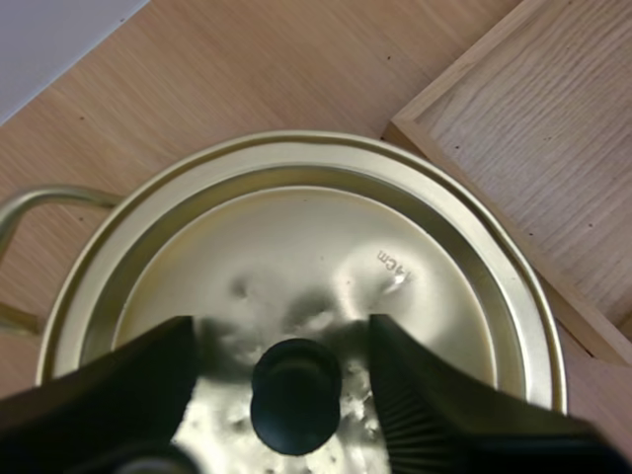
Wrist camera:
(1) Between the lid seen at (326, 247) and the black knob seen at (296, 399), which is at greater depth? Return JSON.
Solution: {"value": "lid"}
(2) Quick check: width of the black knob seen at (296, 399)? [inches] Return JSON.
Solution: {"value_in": 0.9}
